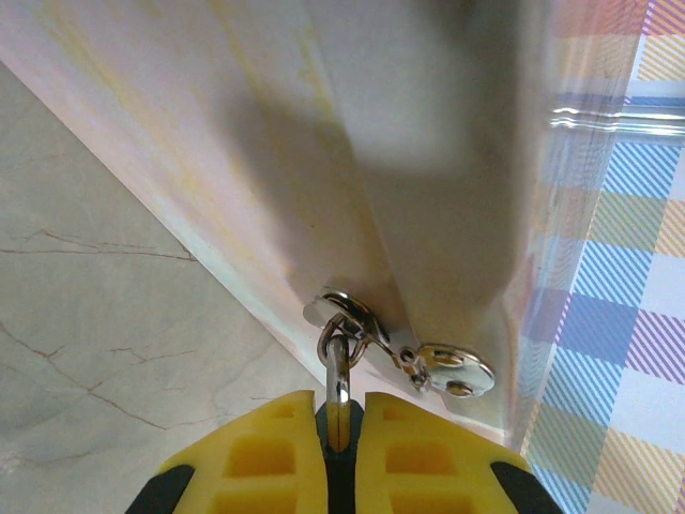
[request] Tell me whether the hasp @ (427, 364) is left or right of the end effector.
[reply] right
